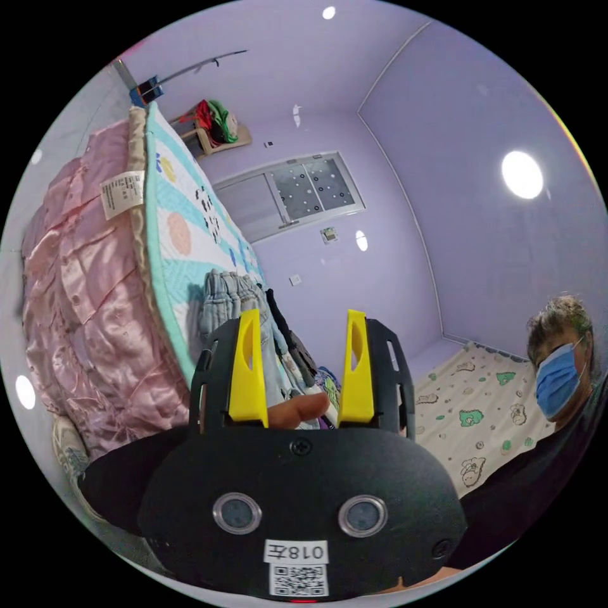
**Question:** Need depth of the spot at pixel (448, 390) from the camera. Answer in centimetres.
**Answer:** 163.4 centimetres.

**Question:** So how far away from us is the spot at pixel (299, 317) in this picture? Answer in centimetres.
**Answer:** 230.5 centimetres.

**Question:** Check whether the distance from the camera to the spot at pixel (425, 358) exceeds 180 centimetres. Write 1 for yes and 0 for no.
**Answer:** 1

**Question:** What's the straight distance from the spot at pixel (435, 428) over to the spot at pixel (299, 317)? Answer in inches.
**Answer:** 81.9 inches.

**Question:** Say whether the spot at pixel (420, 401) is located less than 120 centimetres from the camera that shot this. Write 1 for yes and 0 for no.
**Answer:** 0

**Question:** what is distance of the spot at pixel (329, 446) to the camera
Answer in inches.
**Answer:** 1.8 inches.

